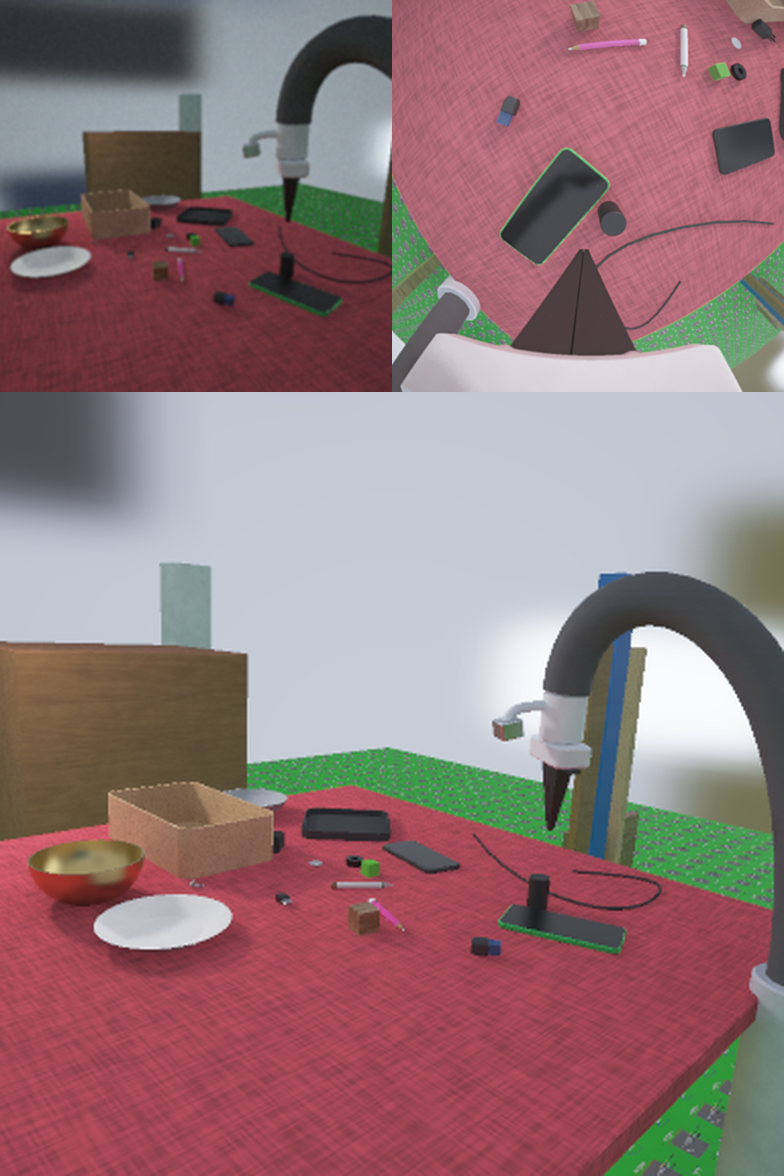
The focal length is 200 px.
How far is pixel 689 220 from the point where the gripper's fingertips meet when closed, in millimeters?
204

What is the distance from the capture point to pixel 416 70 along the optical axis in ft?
0.661

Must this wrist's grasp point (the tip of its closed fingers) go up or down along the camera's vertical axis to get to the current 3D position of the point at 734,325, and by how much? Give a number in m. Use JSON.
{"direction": "down", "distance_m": 1.544}

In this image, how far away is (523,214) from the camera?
255 mm

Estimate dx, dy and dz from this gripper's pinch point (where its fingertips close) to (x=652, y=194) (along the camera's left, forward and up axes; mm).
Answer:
(-90, 123, 42)

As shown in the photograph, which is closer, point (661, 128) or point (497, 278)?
point (661, 128)

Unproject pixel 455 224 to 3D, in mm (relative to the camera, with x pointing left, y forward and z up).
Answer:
(208, 265, -44)

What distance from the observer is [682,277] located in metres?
0.297

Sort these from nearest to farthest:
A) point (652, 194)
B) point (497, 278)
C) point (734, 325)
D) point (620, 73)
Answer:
1. point (620, 73)
2. point (652, 194)
3. point (497, 278)
4. point (734, 325)

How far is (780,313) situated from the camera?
728 mm

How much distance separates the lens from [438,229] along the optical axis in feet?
0.875

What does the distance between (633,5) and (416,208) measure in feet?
1.537

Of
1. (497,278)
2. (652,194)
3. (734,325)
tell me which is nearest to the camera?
(652,194)

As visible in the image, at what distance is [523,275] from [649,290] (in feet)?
0.682

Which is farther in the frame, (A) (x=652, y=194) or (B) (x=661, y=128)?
(A) (x=652, y=194)

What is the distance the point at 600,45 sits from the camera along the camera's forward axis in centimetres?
20.5

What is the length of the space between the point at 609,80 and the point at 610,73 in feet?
0.036

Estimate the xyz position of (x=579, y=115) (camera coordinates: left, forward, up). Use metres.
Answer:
(0.011, 0.235, 0.099)

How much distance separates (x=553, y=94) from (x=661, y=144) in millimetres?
153

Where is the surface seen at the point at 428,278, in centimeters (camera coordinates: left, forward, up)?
(148.0, 133.5, -75.3)

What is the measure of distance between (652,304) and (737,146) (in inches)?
11.78

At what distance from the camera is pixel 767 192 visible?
0.266m

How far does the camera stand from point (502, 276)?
28.7 cm

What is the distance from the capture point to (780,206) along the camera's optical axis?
274mm

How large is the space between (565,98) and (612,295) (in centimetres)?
30.0

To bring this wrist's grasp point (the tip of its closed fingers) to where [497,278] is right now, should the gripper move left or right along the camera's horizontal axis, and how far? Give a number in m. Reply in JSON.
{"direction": "left", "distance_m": 0.146}

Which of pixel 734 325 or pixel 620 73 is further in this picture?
pixel 734 325
